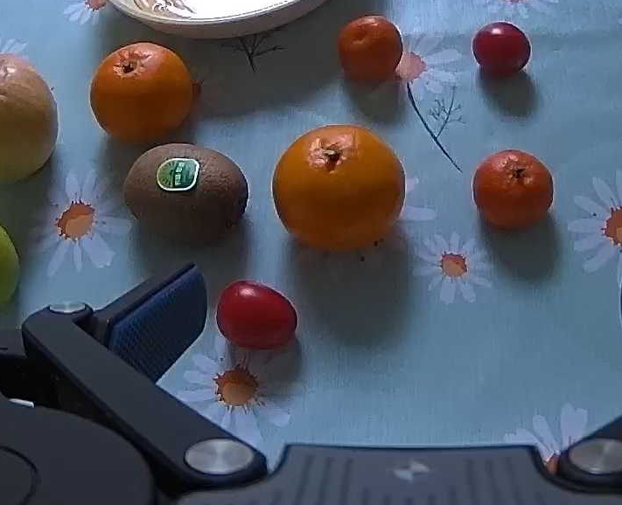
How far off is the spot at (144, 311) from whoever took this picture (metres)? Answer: 0.11 metres
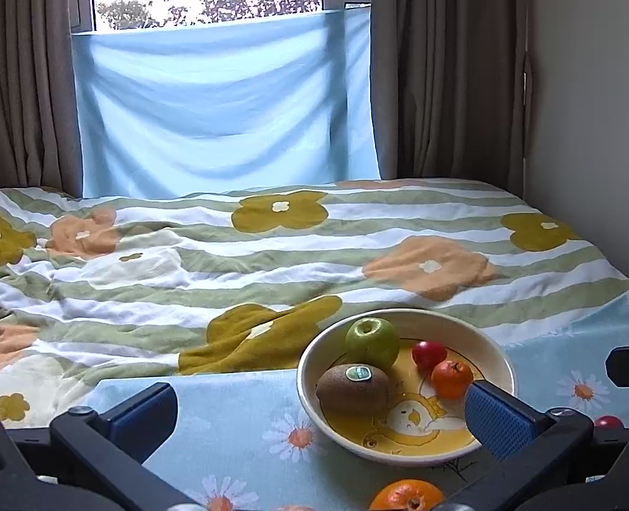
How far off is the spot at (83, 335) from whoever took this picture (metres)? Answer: 0.82 metres
